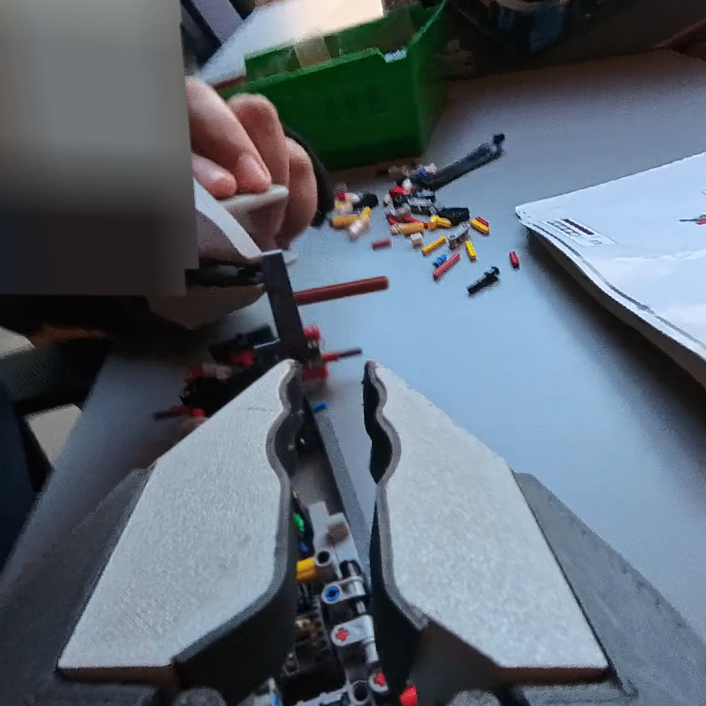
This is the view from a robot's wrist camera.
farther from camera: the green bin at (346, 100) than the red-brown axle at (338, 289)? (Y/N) Y
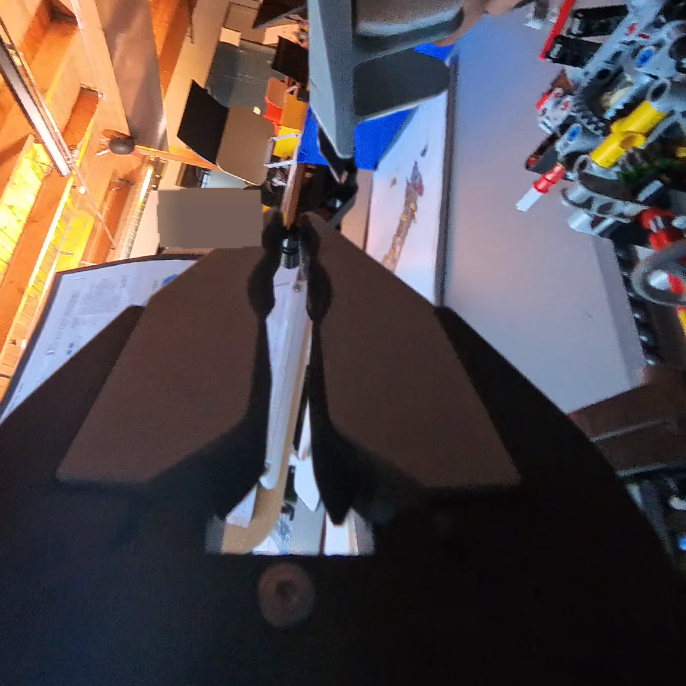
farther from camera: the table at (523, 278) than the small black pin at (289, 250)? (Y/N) Y
